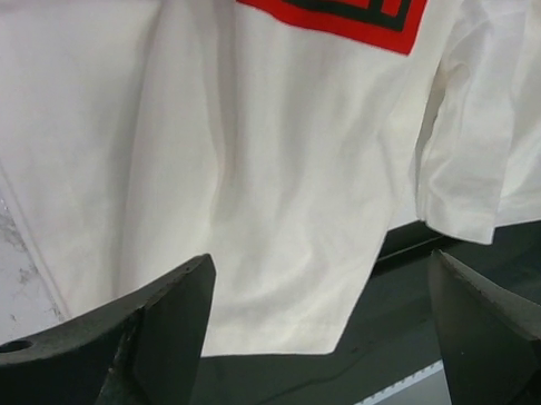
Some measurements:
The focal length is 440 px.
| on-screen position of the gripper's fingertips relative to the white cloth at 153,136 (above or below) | below |
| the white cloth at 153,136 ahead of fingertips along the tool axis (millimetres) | 102 |
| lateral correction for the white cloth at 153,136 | left |
